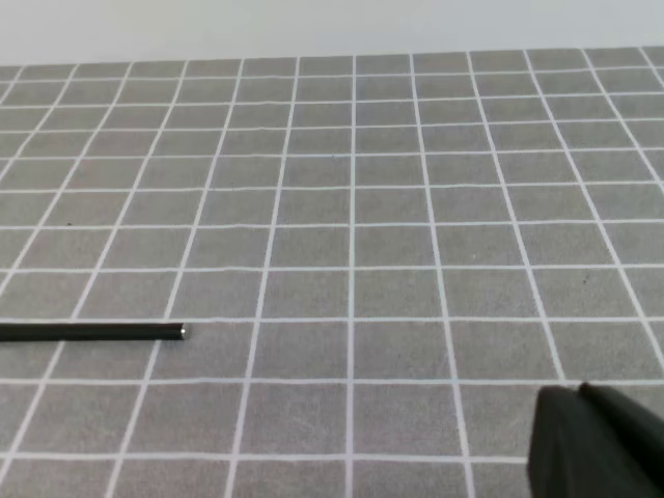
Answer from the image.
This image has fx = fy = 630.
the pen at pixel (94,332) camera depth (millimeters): 322
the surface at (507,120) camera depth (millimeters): 479
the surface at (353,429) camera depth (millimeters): 276
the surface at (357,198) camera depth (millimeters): 410
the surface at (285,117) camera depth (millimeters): 496
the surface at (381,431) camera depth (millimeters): 275
